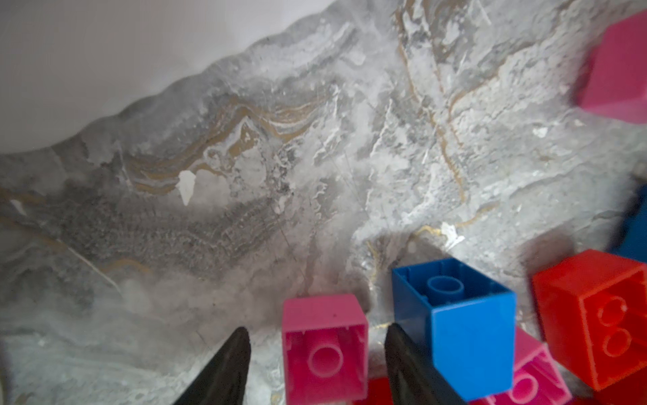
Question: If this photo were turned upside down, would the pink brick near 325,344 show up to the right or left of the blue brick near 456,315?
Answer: right

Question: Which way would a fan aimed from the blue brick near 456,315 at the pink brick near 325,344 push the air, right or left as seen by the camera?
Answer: left

